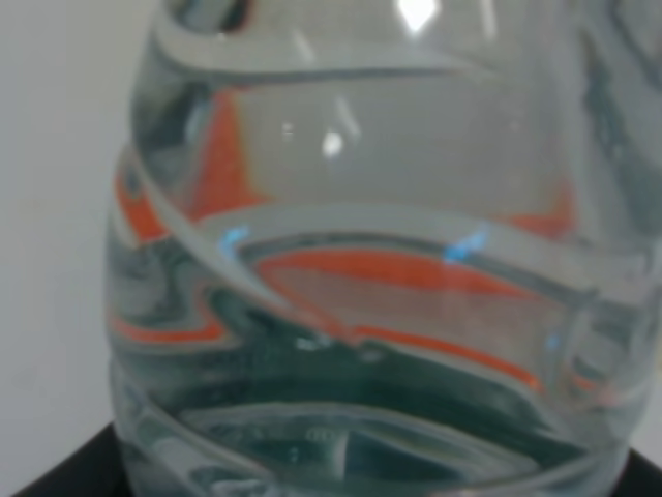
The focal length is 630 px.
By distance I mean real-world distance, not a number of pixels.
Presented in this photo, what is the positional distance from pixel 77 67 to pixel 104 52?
0.02 metres

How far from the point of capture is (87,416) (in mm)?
218

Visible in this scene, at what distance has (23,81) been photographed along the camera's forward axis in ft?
1.19

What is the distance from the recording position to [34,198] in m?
0.29

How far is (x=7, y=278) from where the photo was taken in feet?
0.85

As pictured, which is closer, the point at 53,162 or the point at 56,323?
the point at 56,323

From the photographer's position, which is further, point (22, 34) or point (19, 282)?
point (22, 34)

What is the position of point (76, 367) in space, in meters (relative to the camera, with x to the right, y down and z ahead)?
(-0.094, 0.043, 0.231)

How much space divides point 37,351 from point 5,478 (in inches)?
1.92

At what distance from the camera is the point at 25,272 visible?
262mm

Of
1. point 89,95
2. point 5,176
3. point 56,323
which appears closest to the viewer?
point 56,323

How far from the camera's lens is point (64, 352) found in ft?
0.77

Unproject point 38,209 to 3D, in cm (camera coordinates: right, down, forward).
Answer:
(-13.3, -1.8, 28.8)

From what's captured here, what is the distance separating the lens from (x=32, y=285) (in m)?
0.26

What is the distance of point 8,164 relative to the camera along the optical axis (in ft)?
1.02

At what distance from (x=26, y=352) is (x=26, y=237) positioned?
63 millimetres

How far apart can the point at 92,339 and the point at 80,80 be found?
189 mm

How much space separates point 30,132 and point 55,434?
180 millimetres

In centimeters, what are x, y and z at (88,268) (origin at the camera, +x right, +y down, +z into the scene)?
(-10.2, 0.8, 26.5)

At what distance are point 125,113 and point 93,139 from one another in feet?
0.09

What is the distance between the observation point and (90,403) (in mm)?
221

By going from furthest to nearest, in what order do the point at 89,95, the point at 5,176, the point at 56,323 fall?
the point at 89,95
the point at 5,176
the point at 56,323

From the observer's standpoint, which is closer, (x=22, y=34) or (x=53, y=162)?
(x=53, y=162)
